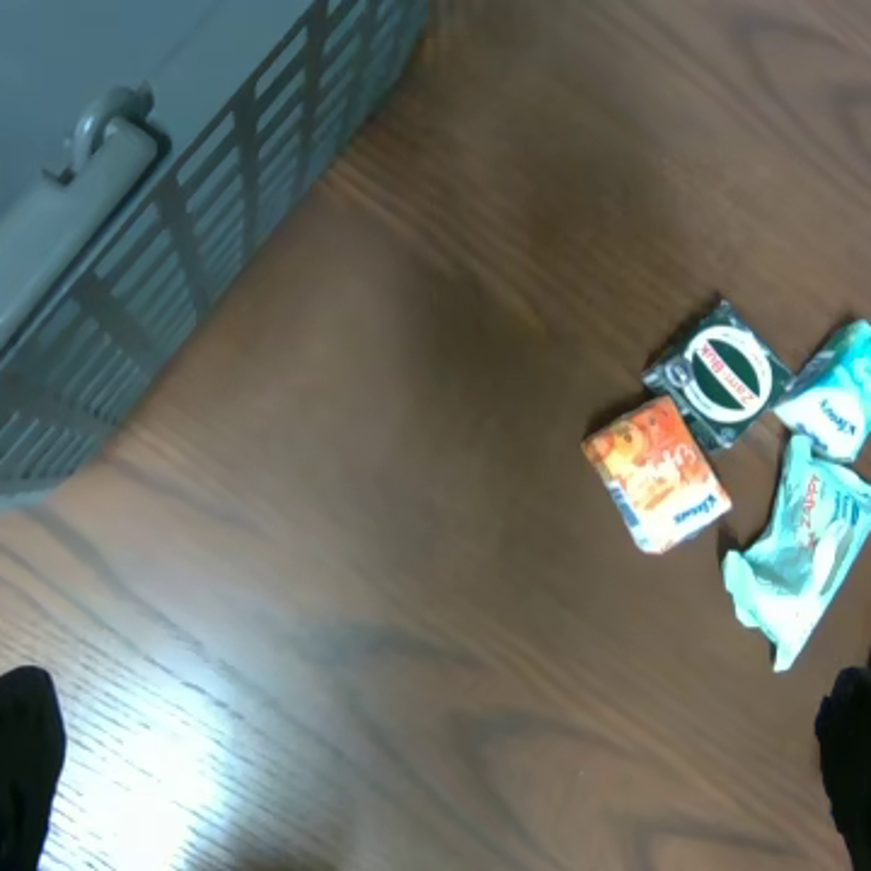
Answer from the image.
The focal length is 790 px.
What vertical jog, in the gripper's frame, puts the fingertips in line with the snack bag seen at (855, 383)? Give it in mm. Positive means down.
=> 99
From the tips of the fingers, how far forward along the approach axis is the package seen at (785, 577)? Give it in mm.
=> 292
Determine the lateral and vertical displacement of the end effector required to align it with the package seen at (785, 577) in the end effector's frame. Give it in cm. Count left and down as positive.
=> [-19.8, 19.3]
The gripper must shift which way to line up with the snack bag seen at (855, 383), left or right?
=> right
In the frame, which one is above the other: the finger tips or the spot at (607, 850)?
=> the finger tips
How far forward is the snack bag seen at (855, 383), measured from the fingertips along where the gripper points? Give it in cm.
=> 34.9
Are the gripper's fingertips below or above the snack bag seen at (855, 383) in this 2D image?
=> below
